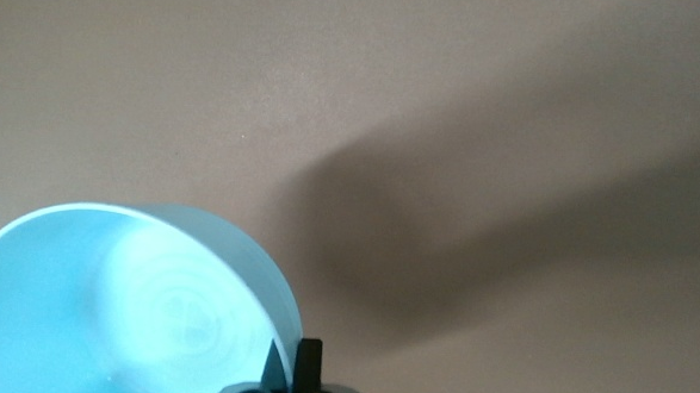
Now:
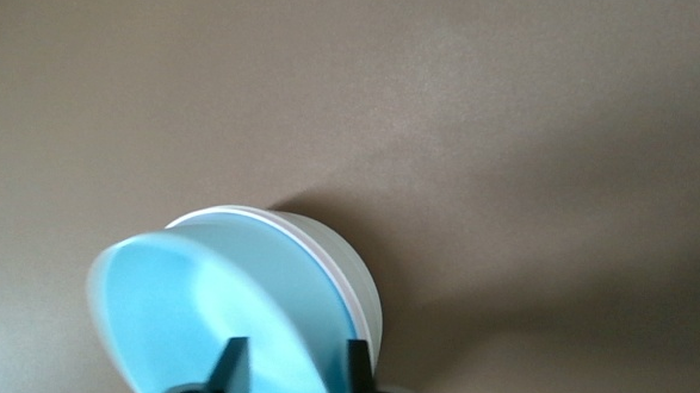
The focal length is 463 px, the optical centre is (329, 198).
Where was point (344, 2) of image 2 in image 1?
[125, 164]
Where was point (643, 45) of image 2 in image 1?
[294, 220]
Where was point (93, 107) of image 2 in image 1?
out of view
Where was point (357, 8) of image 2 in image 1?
[134, 169]
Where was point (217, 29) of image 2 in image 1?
[42, 165]
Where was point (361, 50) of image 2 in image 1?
[140, 197]
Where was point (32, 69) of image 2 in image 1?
out of view
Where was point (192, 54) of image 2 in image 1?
[26, 180]
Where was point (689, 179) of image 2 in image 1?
[322, 297]
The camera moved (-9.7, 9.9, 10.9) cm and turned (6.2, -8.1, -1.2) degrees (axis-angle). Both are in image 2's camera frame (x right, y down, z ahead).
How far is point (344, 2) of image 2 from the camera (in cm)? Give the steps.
Same point in image 1: (125, 164)
Lens distortion: small
Without the rotation = (125, 164) rotated by (-6.2, 8.1, 1.2) degrees = (200, 211)
Disparity in y = 211 - 2 = 209 px
Pixels from centre = 211 - 198 = 13 px
Depth = (focal length * move down - pixels from centre * move ahead) / disparity = (463 * 9.9 - 13 * 10.9) / 209 = (4583.7 - 141.7) / 209 = 4442 / 209 = 21.3 cm
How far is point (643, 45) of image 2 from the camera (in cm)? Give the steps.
Same point in image 1: (294, 220)
Lens distortion: small
Without the rotation = (294, 220) rotated by (-6.2, 8.1, 1.2) degrees = (359, 271)
Disparity in x = 359 - 643 = -284 px
Pixels from centre = 359 - 329 = 30 px
Depth = (focal length * move right - pixels from centre * move ahead) / disparity = (463 * (-9.7) - 30 * 10.9) / (-284) = (-4491.1 - 327) / (-284) = -4818.1 / (-284) = 17.0 cm
